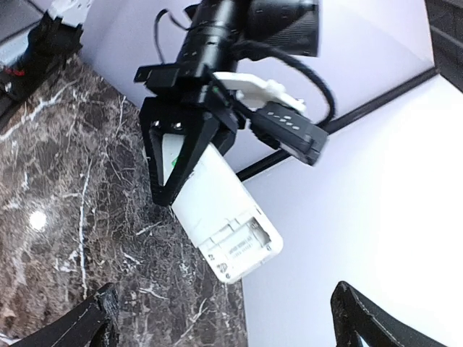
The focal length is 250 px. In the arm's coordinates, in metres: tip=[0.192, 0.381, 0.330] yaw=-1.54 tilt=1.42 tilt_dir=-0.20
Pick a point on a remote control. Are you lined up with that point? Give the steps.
Remote control: at (226, 211)
Going straight down, the gripper lands at: (25, 317)
Offset right in the image ≈ 0.027 m
Offset up in the image ≈ 0.076 m
Image right, in the arm's axes = (cos(yaw), sin(yaw)) = (cos(-1.54), sin(-1.54)) = (0.031, -1.000)
Image up, in the arm's axes = (-sin(yaw), cos(yaw)) = (1.000, 0.031)
Move = offset right * image right + offset up * image up = 0.027 * (0.031, -1.000) + 0.076 * (1.000, 0.031) = (0.077, -0.025) m
Target = tip + move = (0.192, 0.381) + (0.077, -0.025) = (0.269, 0.356) m
Distance to move = sqrt(0.077^2 + (-0.025)^2) = 0.081 m
Lined up (within 0.02 m)? 0.081 >= 0.02, so no
